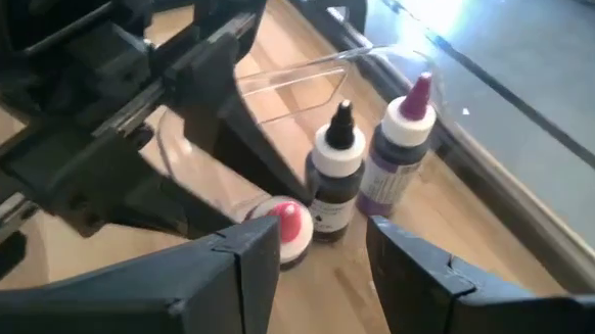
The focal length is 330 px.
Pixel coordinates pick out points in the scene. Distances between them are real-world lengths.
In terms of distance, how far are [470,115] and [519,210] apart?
1443 mm

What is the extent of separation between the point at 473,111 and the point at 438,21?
79.0cm

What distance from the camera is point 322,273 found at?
0.231 m

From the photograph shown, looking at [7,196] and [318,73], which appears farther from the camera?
[318,73]

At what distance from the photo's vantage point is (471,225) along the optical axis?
25.5 cm

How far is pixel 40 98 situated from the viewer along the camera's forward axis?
10.8 centimetres

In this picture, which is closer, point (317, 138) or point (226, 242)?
point (226, 242)

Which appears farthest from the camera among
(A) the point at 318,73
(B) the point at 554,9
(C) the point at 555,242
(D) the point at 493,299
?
(B) the point at 554,9

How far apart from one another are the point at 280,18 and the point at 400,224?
31.2cm

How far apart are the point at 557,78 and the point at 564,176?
678mm

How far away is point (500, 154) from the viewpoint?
54.51 inches

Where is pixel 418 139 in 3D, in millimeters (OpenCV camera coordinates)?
(70, -16, 191)

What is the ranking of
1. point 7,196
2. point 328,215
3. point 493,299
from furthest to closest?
point 328,215 → point 7,196 → point 493,299

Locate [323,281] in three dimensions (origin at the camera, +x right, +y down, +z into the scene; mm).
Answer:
(18, 79, 227)

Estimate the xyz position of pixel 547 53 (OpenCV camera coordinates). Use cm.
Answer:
(139.1, -63.2, 183.2)

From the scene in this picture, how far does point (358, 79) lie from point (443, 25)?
1.976 meters

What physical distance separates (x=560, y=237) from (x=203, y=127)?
253 mm

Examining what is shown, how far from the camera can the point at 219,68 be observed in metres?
0.136

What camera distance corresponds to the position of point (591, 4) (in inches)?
85.85

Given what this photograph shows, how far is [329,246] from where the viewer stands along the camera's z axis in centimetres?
24.3

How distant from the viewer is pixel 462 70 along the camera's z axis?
5.657ft

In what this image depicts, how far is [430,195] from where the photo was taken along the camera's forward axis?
27.1 cm

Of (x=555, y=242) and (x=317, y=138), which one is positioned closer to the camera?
(x=317, y=138)
